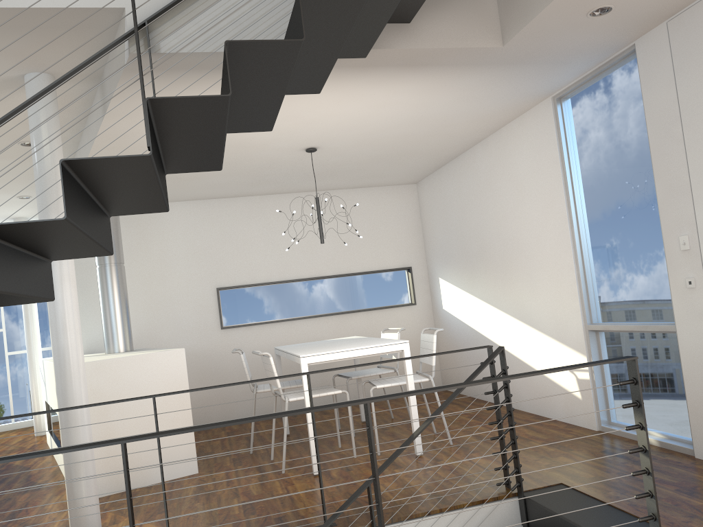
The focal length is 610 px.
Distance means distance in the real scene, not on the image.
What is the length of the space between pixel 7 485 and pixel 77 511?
69.5 inches

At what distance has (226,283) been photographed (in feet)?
19.6

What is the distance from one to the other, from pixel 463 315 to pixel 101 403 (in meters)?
3.78

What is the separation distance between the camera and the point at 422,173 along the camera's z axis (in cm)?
599

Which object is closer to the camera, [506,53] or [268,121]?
[268,121]

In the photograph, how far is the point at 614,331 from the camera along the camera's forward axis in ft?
12.3

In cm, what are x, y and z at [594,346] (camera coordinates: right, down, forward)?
(156, 43, 392)

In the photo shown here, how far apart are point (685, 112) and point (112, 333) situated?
4217mm

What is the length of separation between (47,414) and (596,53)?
5.49 meters

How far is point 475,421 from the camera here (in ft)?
15.2

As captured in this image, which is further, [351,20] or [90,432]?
[90,432]

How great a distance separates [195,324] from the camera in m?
5.87

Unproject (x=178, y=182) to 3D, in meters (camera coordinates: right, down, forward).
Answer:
(-1.46, -0.82, 5.12)

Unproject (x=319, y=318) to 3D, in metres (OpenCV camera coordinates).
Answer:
(-0.32, 0.39, 6.16)

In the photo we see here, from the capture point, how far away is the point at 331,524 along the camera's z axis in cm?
280

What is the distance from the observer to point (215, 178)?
5.13m

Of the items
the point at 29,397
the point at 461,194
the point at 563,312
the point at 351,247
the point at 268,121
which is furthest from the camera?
the point at 29,397

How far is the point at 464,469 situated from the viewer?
11.2 feet

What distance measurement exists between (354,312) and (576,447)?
3.02 m

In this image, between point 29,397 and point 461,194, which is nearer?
point 461,194

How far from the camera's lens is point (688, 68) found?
114 inches

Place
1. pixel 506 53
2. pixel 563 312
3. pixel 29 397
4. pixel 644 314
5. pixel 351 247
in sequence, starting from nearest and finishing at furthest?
pixel 506 53 < pixel 644 314 < pixel 563 312 < pixel 351 247 < pixel 29 397

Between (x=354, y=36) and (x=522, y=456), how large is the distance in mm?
2472
